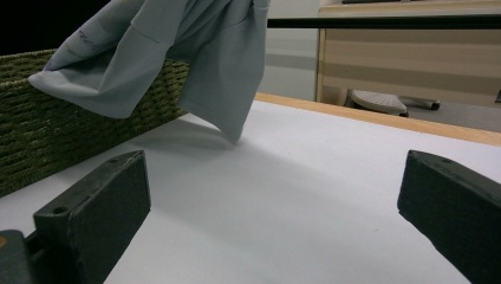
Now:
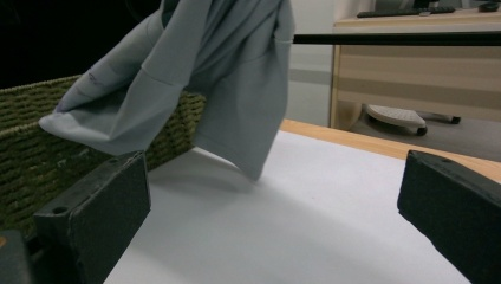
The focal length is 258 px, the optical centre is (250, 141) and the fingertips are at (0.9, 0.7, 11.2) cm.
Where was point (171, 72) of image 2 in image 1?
[159, 30]
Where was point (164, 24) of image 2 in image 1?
out of view
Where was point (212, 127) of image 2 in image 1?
[195, 90]
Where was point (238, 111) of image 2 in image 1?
[219, 75]
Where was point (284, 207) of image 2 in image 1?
[264, 162]
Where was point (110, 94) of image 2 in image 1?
[99, 54]
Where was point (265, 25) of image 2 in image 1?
out of view
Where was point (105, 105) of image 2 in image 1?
[94, 66]
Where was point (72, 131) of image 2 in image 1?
[61, 87]
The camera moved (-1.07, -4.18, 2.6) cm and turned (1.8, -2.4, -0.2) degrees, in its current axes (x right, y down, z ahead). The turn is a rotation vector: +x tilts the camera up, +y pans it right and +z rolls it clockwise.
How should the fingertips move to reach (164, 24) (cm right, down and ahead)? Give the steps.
Same point in image 1: out of view, so can't triangulate
Estimated depth ≈ 21.7 cm
Right of the camera ≈ -7.2 cm
Down from the camera ≈ -10.0 cm
From the fingertips = (right, down, depth) − fingertips = (-7.2, -10.0, 21.7) − (0.9, 0.7, 11.2) = (-8.1, -10.7, 10.5) cm
Between the fingers? no
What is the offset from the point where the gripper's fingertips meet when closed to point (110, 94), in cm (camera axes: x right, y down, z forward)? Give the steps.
Same point in image 1: (99, 54)
Lens distortion: small
Without the rotation = (99, 54) rotated by (-1.8, 2.4, 0.2) degrees = (115, 64)
Disparity in y = 64 − 94 = -30 px
Pixels from centre = 64 − 141 = -77 px
Depth = (focal length × move down − pixels from centre × move ahead) / disparity = (258 × (-4.18) − (-77) × 2.6) / (-30) = (-1078.44 − (-200.2)) / (-30) = -878.24 / (-30) = 29.3 cm
Right of the camera ≈ -16.0 cm
Down from the camera ≈ -5.5 cm
From the fingertips = (right, down, depth) − fingertips = (-16.0, -5.5, 29.3) − (0.9, 0.7, 11.2) = (-16.9, -6.2, 18.1) cm
Between the fingers? no
